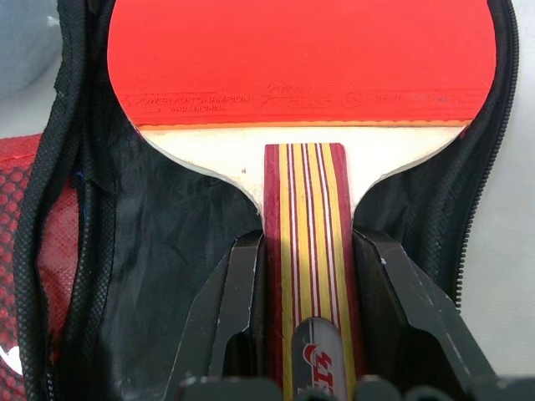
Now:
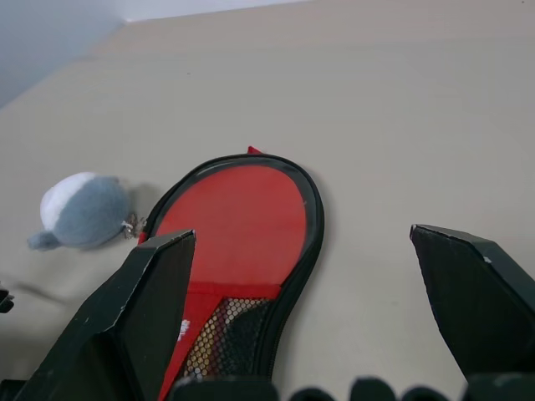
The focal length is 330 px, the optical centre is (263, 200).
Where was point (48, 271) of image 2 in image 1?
out of view
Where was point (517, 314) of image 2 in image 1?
on the gripper
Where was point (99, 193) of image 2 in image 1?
out of view
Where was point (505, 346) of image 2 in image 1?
on the gripper
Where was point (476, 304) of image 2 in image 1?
on the gripper
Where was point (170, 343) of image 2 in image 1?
on the gripper
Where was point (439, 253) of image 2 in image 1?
on the gripper
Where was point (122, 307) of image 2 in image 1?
on the gripper
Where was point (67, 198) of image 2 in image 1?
out of view
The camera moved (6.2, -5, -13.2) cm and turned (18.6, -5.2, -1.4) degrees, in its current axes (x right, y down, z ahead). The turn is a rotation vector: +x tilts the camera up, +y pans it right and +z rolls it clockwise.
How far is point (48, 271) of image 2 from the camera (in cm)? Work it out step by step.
Same point in image 1: out of view, so can't triangulate
Depth by eye: about 31.8 cm
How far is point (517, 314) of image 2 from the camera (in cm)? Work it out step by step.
Same point in image 1: it moves with the camera, so can't triangulate
Depth by eye: about 6.2 cm
